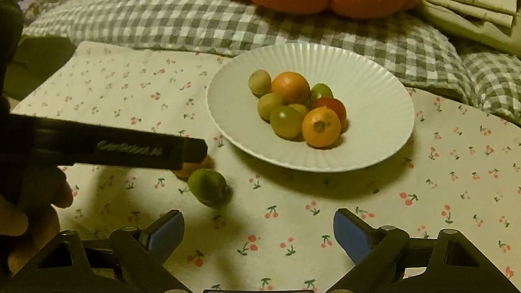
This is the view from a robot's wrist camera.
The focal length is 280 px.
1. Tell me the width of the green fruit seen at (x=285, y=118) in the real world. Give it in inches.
about 1.1 in
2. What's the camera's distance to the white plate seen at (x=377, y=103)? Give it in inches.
about 11.2 in
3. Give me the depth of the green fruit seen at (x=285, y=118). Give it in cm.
about 25.4 cm
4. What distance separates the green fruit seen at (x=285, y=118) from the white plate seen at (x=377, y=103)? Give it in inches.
about 4.4 in
